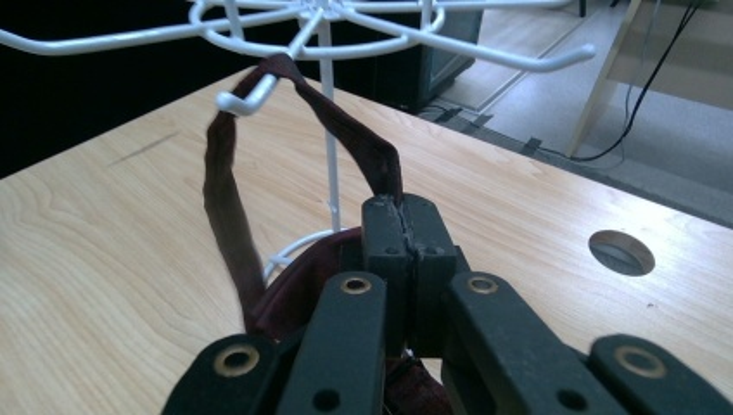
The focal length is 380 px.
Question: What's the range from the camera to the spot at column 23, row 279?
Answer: 307 mm

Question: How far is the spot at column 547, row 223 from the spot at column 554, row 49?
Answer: 2409 mm

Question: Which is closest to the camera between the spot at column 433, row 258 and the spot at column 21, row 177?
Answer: the spot at column 433, row 258

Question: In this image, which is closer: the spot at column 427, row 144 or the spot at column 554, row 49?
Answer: the spot at column 427, row 144

